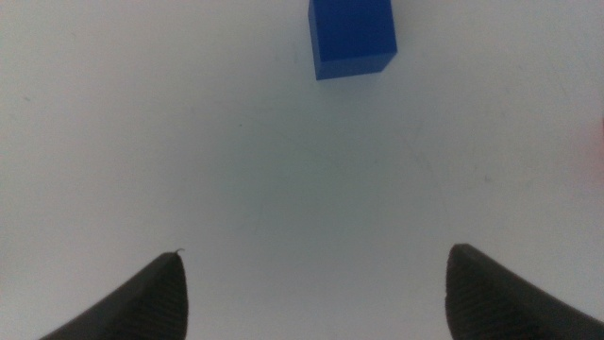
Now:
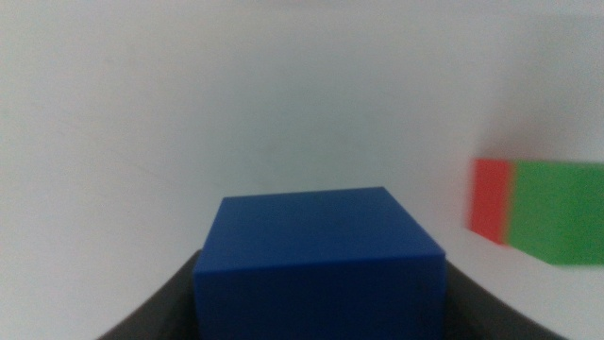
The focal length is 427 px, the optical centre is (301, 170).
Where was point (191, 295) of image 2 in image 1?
on the gripper
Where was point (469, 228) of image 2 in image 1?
[599, 171]
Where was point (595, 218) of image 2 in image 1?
out of view
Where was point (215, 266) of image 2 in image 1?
on the gripper
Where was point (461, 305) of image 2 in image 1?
on the gripper
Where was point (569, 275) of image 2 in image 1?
out of view
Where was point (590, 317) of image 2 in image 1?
out of view
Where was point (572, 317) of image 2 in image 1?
out of view
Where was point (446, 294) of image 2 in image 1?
on the gripper
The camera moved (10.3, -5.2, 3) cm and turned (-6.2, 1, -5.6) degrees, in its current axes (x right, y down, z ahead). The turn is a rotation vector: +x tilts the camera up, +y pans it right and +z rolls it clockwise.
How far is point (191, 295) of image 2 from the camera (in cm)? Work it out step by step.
Match in image 1: it moves with the camera, so can't triangulate
Depth by eye ≈ 9.8 cm
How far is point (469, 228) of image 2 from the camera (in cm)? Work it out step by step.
Match in image 1: (599, 171)
Lens distortion: small
Without the rotation = (599, 171) rotated by (6.2, -1, 5.6) degrees = (589, 153)
Disparity in x = 589 - 469 = 120 px
Pixels from centre = 589 - 301 = 288 px
Depth = (focal length × move right - pixels from centre × move ahead) / disparity = (427 × 10.3 - 288 × 3) / 120 = (4398.1 - 864) / 120 = 3534.1 / 120 = 29.5 cm
